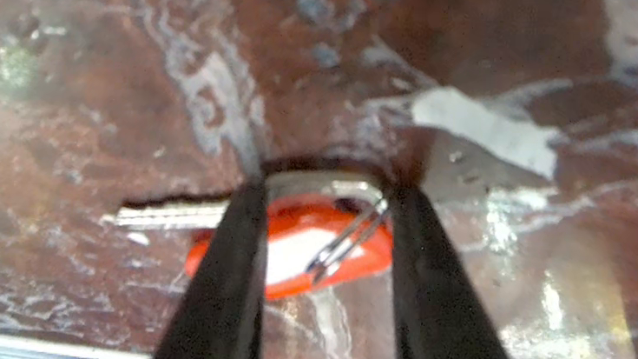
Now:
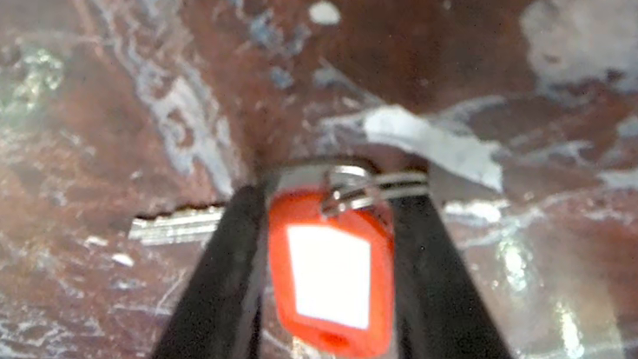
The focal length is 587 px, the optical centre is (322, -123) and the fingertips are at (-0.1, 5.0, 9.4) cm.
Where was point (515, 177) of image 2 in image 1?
[568, 165]
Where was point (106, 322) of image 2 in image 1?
[116, 298]
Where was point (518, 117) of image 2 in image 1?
[583, 102]
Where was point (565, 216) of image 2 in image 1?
[616, 205]
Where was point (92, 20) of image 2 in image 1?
out of view
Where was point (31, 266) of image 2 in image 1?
[41, 242]
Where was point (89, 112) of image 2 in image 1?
[112, 88]
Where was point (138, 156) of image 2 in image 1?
[162, 135]
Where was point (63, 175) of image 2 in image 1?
[80, 152]
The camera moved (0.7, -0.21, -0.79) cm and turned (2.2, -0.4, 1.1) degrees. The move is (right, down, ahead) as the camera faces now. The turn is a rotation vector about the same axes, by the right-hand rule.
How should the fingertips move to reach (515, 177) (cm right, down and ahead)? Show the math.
In image 1: (568, 165)
Lens distortion: small
Without the rotation = (568, 165) rotated by (-2.2, 0.4, -1.1) degrees = (584, 189)
Parallax in x = 584 - 515 = 69 px
Pixels from centre = 584 - 322 = 262 px
Depth = (focal length × move right - pixels from centre × move ahead) / parallax = (587 × 0.7 - 262 × (-0.79)) / 69 = (410.9 - (-206.98)) / 69 = 617.88 / 69 = 9.0 cm
Right of the camera ≈ 3.0 cm
Down from the camera ≈ 4.3 cm
Offset = (right, down, depth) - fingertips = (3.0, 4.3, 9.0) - (-0.1, 5.0, 9.4) = (3.1, -0.7, -0.4) cm
Between the fingers? maybe
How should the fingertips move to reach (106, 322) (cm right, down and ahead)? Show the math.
In image 1: (116, 298)
Lens distortion: small
Without the rotation = (116, 298) rotated by (-2.2, 0.4, -1.1) degrees = (123, 336)
Parallax in x = 123 - 106 = 17 px
Pixels from centre = 123 - 322 = -199 px
Depth = (focal length × move right - pixels from centre × move ahead) / parallax = (587 × 0.7 - (-199) × (-0.79)) / 17 = (410.9 - 157.21) / 17 = 253.69 / 17 = 14.9 cm
Right of the camera ≈ -5.5 cm
Down from the camera ≈ 10.5 cm
Offset = (right, down, depth) - fingertips = (-5.5, 10.5, 14.9) - (-0.1, 5.0, 9.4) = (-5.4, 5.5, 5.5) cm
Between the fingers? no
